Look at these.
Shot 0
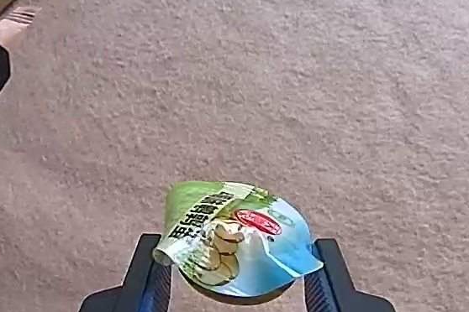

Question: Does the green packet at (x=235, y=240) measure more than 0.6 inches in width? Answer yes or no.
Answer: Yes.

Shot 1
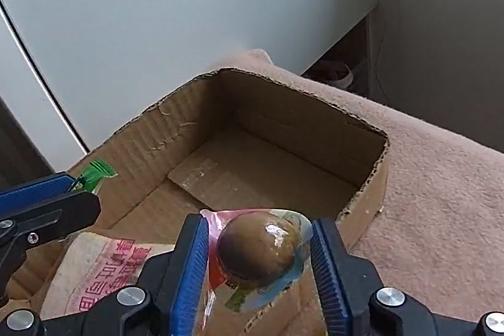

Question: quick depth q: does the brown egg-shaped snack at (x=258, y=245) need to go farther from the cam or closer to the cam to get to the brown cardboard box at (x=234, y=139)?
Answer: farther

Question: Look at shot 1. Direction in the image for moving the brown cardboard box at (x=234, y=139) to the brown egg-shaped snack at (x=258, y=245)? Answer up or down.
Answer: down

